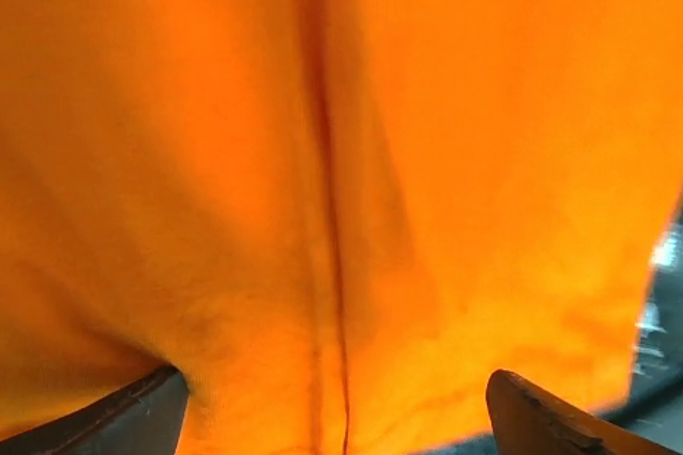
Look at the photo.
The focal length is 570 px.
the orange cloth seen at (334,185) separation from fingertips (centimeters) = 5.1
